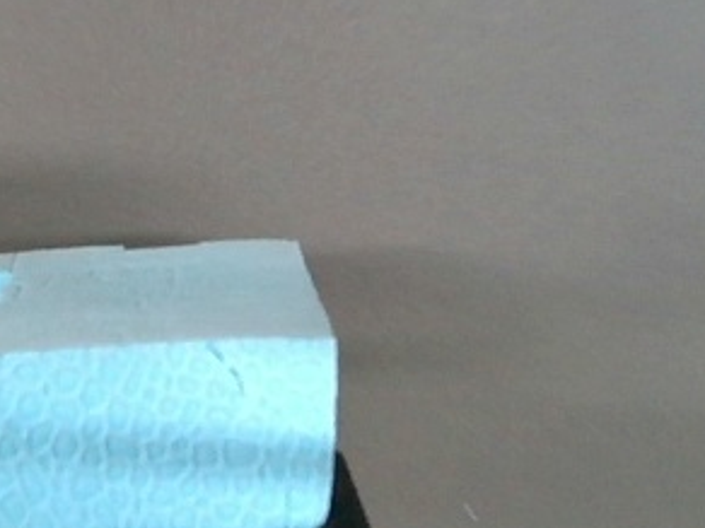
[INFO] the blue block located at (129, 384) camera distance: 4.8 inches
[INFO] z offset point (172, 119) from point (129, 333): 4.1 inches
[INFO] measured depth of point (35, 386): 4.8 inches
[INFO] depth to point (662, 136): 10.1 inches
